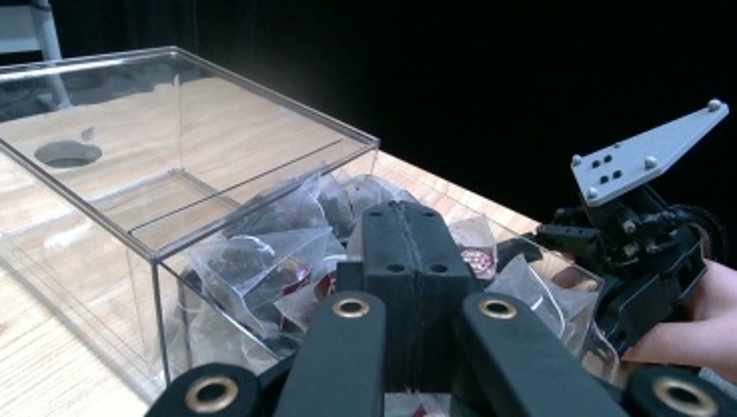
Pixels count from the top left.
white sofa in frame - NO.
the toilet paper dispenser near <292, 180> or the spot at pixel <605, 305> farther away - Toilet paper dispenser not found.
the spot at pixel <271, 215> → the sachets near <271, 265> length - 3.4 cm.
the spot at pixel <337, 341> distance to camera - 6.3 cm.
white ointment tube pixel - No white ointment tube visible.
